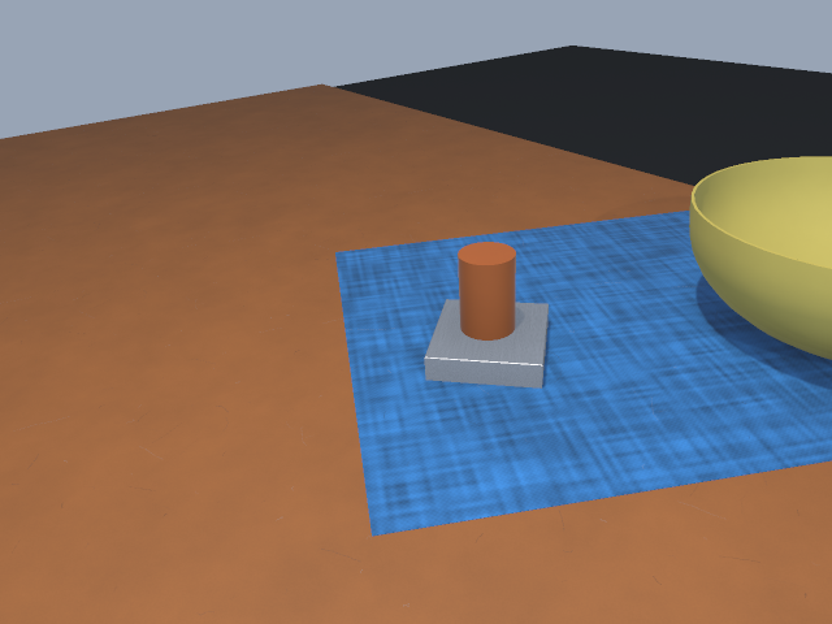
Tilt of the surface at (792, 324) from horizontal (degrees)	61°
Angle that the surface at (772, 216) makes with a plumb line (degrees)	29°
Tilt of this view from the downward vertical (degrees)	61°
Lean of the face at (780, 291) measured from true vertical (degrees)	9°
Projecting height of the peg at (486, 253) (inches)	2 inches
